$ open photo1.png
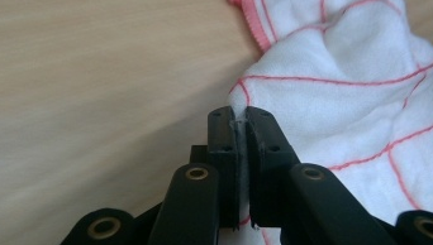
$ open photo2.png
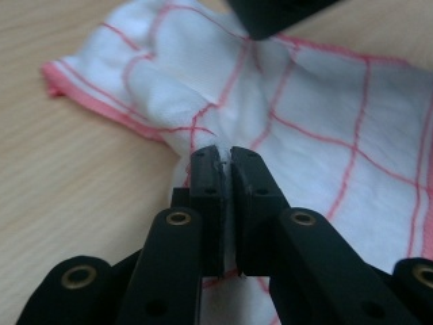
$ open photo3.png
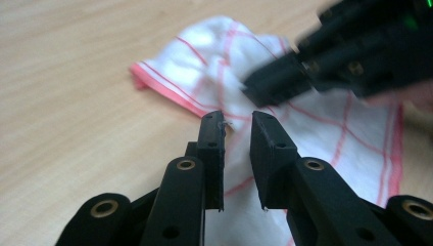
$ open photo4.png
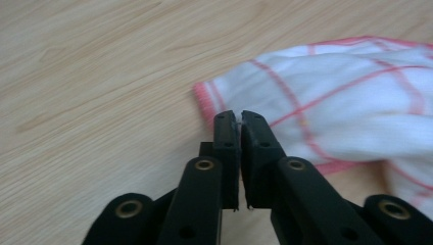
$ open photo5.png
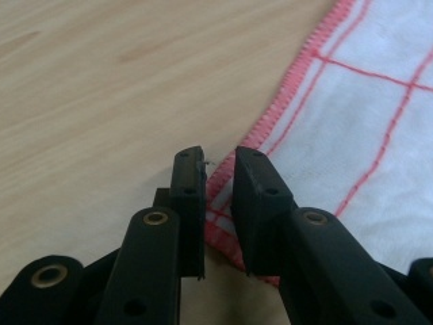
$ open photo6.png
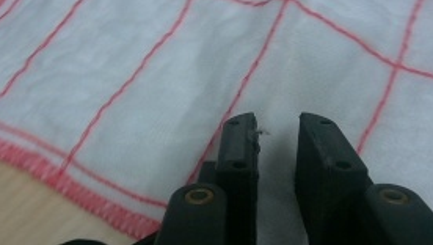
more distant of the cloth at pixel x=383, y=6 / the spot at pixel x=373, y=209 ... cloth at pixel x=383, y=6
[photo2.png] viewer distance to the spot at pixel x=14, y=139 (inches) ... 6.1
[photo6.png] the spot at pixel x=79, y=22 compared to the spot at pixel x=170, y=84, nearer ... spot at pixel x=170, y=84
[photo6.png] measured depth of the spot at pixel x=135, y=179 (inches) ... 4.8
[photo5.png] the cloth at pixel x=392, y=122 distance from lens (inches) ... 4.8
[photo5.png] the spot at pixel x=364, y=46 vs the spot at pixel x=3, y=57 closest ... spot at pixel x=364, y=46
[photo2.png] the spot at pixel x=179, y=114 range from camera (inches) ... 5.6
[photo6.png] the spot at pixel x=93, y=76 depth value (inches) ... 5.7
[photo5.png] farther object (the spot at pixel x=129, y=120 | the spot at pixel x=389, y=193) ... spot at pixel x=129, y=120
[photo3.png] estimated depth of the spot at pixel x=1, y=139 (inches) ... 6.3
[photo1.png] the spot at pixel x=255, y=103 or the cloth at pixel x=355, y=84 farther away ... cloth at pixel x=355, y=84
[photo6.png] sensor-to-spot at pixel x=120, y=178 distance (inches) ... 4.8
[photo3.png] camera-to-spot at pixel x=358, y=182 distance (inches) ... 5.6
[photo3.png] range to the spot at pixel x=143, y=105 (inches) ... 7.3
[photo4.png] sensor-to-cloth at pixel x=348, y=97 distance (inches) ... 3.5
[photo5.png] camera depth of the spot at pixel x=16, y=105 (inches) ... 5.7
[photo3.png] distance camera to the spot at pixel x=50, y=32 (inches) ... 9.3
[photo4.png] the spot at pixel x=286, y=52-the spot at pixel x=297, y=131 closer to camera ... spot at pixel x=297, y=131
